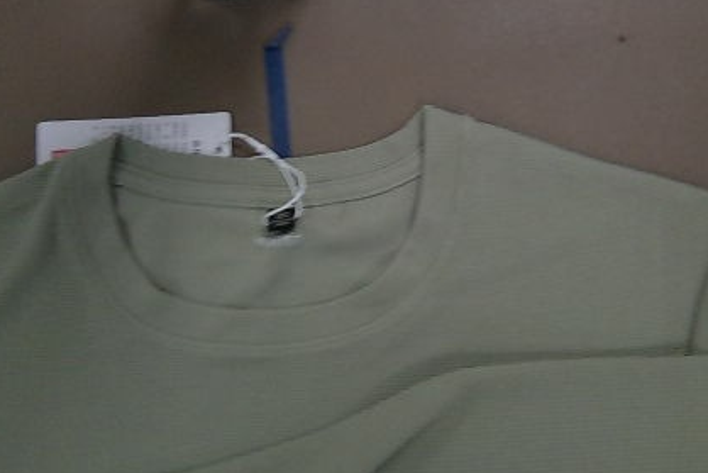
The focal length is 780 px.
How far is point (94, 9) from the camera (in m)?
0.418
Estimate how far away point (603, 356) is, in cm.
39.7
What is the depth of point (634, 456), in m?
0.389
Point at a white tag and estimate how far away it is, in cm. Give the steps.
Location: (200, 134)
Edge pixels: (35, 142), (230, 133)
Span in the image = √((230 − 35)² + (142 − 133)²) = 195 px
Actual span ≈ 10.2 cm
Depth = focal length × actual span ÷ span in the image = 780 × 10.2 ÷ 195 = 40.8 cm
